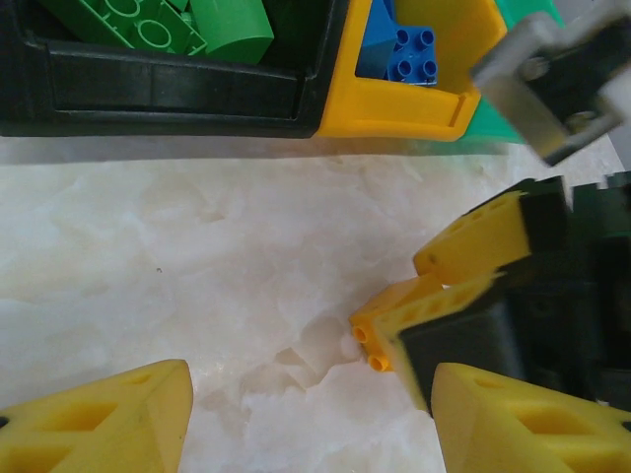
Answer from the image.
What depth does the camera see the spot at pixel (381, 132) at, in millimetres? It's about 209 mm away.
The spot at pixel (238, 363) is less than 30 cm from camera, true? yes
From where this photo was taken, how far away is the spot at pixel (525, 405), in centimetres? It's 7.1 cm away.
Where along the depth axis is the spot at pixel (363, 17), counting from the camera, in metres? Roughly 0.160 m.
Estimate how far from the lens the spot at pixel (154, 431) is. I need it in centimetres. 7.4 cm from the camera.
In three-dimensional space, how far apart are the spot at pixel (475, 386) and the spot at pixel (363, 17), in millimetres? approx 148 mm
